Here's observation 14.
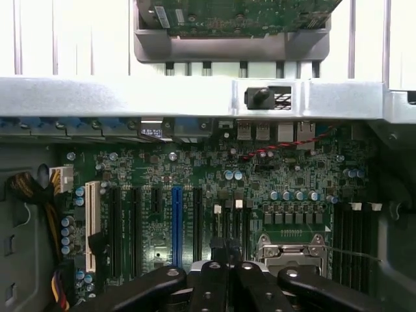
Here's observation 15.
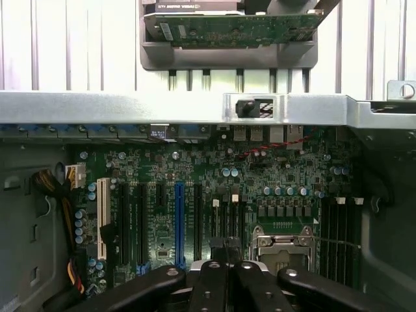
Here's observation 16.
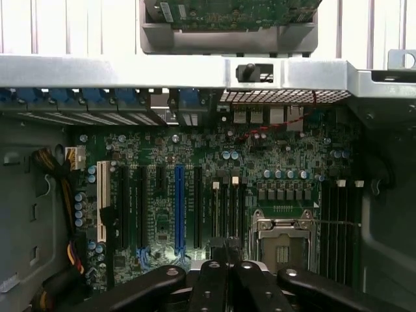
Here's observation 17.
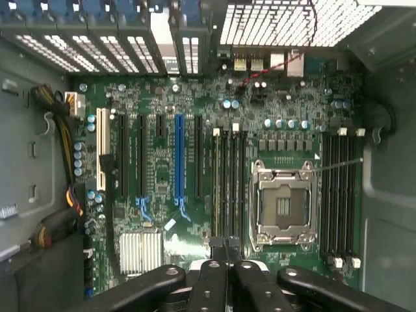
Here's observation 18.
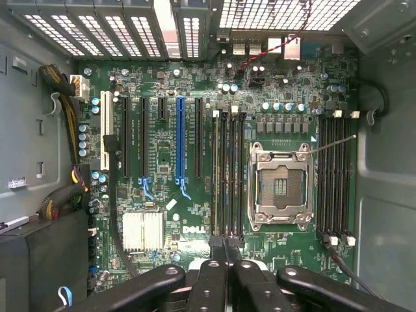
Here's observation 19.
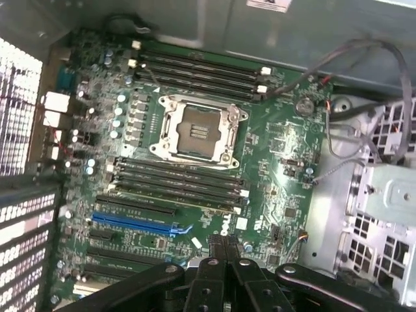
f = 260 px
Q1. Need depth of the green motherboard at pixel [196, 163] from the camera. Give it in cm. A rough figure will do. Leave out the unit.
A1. 29

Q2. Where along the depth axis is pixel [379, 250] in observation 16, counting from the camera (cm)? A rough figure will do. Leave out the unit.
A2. 27

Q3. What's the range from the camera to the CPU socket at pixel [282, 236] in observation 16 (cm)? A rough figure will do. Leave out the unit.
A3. 29

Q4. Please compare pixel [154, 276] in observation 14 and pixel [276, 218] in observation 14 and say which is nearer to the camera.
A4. pixel [154, 276] in observation 14

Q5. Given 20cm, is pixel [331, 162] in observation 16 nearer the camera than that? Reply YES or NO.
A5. NO

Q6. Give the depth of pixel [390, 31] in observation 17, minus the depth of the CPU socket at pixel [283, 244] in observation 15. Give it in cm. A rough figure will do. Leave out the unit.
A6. -9

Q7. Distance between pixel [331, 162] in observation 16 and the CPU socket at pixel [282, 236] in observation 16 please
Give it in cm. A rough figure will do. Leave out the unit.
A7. 10

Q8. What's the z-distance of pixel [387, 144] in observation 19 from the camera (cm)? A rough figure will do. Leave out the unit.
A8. 28

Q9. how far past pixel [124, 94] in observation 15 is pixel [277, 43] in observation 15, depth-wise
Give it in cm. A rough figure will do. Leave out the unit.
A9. 14

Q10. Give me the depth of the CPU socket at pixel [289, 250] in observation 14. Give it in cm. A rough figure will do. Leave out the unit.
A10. 26

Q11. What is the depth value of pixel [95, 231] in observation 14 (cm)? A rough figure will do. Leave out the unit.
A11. 24

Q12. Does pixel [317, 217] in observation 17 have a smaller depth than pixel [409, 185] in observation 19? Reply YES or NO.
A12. NO

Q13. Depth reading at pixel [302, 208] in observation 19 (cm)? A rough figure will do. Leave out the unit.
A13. 30

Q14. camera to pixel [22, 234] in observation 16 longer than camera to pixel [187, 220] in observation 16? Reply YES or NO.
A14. NO

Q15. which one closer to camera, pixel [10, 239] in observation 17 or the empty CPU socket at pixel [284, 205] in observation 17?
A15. pixel [10, 239] in observation 17

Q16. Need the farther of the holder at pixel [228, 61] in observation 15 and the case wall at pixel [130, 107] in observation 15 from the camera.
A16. holder

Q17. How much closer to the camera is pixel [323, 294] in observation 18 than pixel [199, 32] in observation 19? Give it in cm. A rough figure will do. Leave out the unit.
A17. 17

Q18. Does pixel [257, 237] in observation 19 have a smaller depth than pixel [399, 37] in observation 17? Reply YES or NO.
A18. NO

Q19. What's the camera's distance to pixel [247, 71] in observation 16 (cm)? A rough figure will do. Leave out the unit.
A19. 13

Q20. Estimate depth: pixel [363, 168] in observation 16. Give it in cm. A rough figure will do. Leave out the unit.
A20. 29

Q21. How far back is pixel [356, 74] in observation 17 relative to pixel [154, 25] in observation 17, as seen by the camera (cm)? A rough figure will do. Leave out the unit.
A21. 11

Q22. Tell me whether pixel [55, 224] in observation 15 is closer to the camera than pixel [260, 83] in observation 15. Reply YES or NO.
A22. YES

